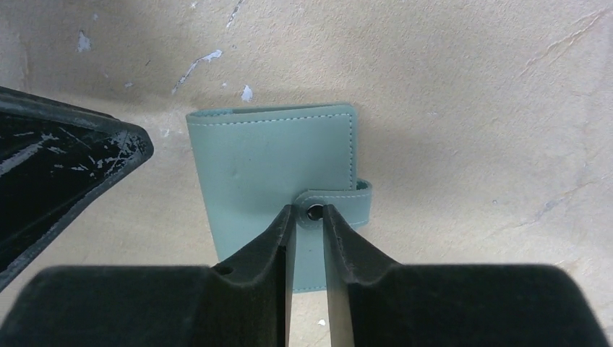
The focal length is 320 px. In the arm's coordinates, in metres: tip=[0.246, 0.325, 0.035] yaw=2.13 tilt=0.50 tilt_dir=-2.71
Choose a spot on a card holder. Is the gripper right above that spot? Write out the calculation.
Card holder: pixel (275, 152)
Spot straight below the gripper: (308, 207)
Error right in the picture ≈ -0.014 m
Error up in the picture ≈ 0.028 m
Picture right, in the arm's axes = (cos(yaw), sin(yaw)) = (cos(2.13), sin(2.13)) = (-0.531, 0.848)
Picture up, in the arm's axes = (-sin(yaw), cos(yaw)) = (-0.848, -0.531)
Move = error right × picture right + error up × picture up = -0.014 × (-0.531, 0.848) + 0.028 × (-0.848, -0.531) = (-0.016, -0.027) m
Target = tip + move = (0.246, 0.325) + (-0.016, -0.027) = (0.230, 0.298) m
Length of the move = √((-0.016)² + (-0.027)²) = 0.031 m
Lined up (within 0.02 m)? 0.031 ≥ 0.02, so no
